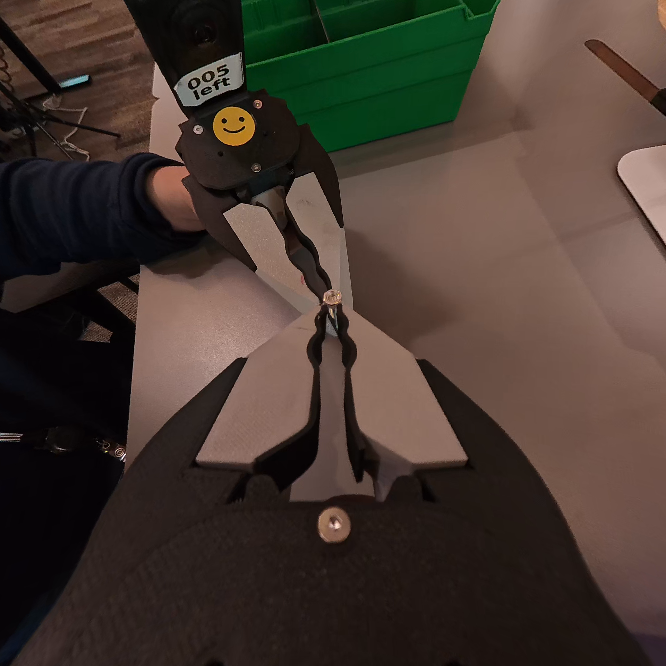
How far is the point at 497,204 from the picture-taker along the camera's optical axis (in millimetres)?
278

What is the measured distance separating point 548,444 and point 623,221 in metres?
0.219

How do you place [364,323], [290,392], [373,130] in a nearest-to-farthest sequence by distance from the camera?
[290,392] → [364,323] → [373,130]

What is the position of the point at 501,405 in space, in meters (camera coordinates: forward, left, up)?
(0.209, -0.126, -0.054)

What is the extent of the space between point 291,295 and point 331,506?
136 millimetres

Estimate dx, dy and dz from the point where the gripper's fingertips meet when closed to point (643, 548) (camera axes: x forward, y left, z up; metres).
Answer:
(0.016, -0.188, -0.145)

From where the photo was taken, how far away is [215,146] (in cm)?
17.1

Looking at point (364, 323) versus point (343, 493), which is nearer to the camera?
point (364, 323)

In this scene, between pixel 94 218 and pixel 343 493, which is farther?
pixel 94 218

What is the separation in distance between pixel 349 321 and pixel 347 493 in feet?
0.480

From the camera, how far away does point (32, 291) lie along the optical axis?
40.4 cm

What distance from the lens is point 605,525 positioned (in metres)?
0.176

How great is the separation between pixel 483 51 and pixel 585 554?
1.810 feet

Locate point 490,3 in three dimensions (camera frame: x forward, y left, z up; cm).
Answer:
(24.6, -13.9, 29.1)

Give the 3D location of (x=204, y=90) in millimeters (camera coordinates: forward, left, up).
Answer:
(159, 73, 138)

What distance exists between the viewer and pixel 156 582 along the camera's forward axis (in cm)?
4.3

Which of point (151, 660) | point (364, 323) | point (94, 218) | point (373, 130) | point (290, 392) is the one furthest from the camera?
point (373, 130)

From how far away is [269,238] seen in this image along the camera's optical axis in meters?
0.172

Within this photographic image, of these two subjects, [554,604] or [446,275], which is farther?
[446,275]

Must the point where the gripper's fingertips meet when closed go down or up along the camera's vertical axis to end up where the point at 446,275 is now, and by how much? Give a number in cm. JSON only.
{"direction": "up", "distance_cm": 3.9}

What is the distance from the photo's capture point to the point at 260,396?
81 mm

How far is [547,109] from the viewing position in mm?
318

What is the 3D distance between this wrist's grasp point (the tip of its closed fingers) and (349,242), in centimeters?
15.3

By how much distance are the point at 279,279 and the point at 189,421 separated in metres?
0.113

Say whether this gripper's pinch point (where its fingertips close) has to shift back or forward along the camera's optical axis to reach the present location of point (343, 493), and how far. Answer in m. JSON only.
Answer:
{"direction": "forward", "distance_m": 0.048}

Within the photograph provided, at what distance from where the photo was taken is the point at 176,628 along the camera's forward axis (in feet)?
0.127

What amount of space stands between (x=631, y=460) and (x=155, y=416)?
1.171 ft
